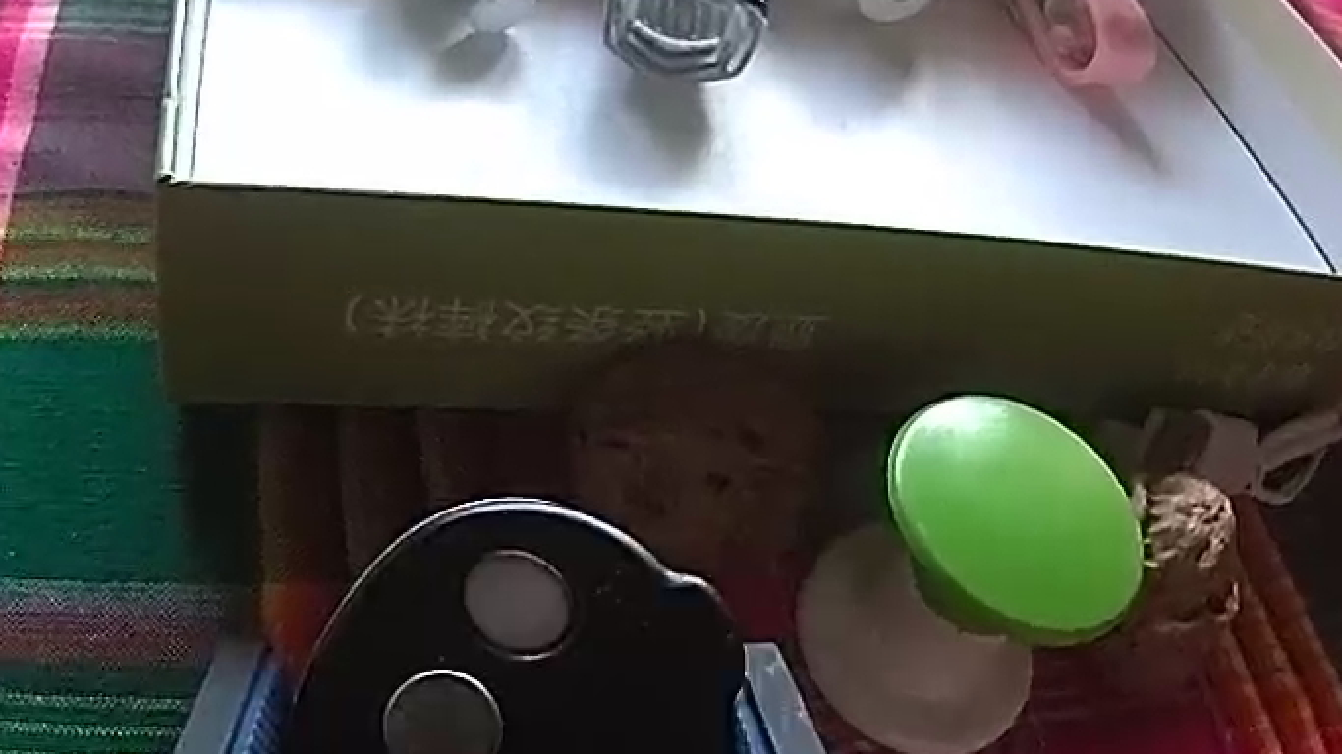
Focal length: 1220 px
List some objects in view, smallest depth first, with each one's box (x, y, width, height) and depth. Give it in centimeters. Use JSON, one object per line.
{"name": "brown round object", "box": [1094, 475, 146, 222], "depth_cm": 12.9}
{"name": "brown round object", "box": [568, 342, 255, 233], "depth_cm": 13.3}

